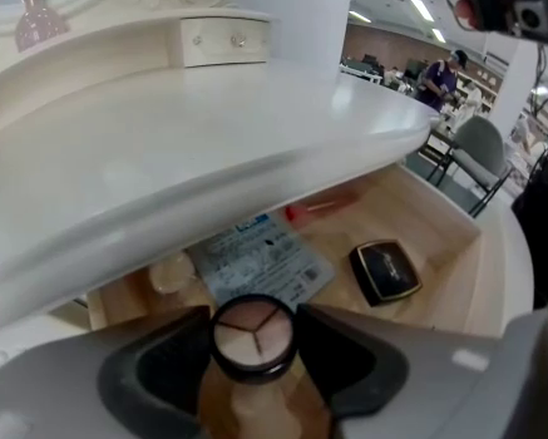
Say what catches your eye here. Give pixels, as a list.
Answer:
- round makeup pot [251,345]
- black compact [386,271]
- open drawer [434,228]

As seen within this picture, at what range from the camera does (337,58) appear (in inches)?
25.33

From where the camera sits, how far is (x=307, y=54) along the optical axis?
535 mm

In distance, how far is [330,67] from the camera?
0.649 meters

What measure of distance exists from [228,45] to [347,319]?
447 mm

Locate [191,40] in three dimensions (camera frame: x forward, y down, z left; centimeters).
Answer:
(23.9, -32.5, 13.8)

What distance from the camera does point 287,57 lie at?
493 millimetres

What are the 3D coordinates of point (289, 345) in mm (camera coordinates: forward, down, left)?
(81, 59, -8)

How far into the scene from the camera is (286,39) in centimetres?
44.2

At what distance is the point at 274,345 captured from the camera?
0.080 m

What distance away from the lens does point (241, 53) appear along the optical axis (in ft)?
0.999

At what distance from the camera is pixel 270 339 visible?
0.082 meters
